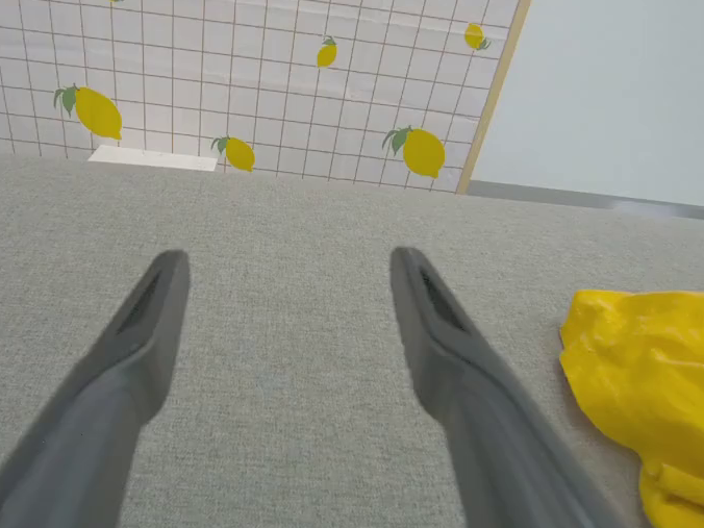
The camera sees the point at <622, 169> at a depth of 122.3cm.
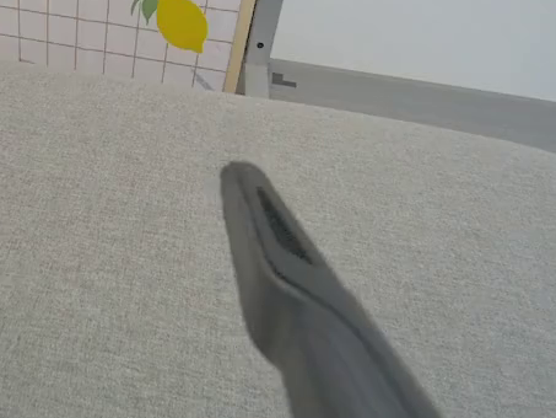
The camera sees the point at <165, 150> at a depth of 36.6cm.
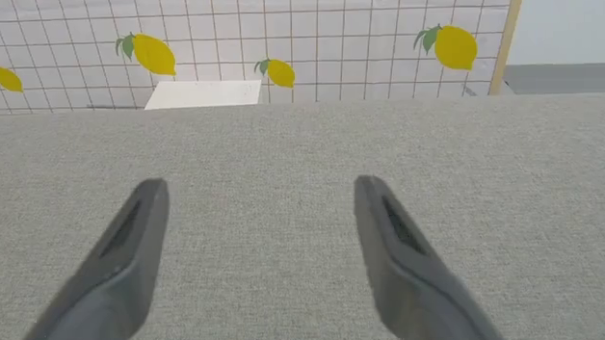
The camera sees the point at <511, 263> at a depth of 27.9cm.
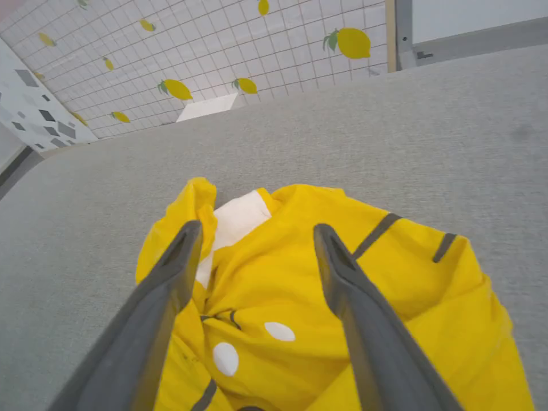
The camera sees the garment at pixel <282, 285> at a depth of 18.2cm.
